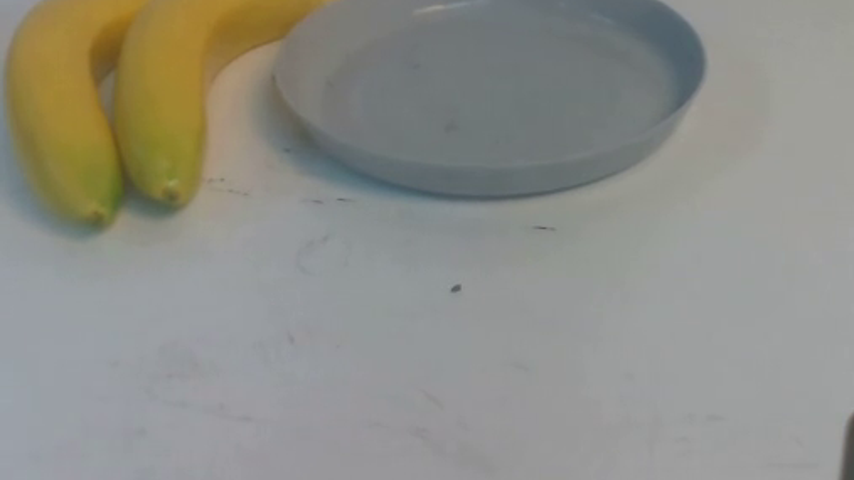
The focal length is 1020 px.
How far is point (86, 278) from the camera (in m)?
0.36
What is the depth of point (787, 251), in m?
0.38
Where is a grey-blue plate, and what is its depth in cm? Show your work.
Location: (489, 76)
Edges: (275, 82), (701, 82)
Apparent size = 701 - 275 = 426 px
Actual size ≈ 18.5 cm
Depth = focal length * actual size / apparent size = 1020 * 18.5 / 426 = 44.3 cm
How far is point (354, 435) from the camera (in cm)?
31.0
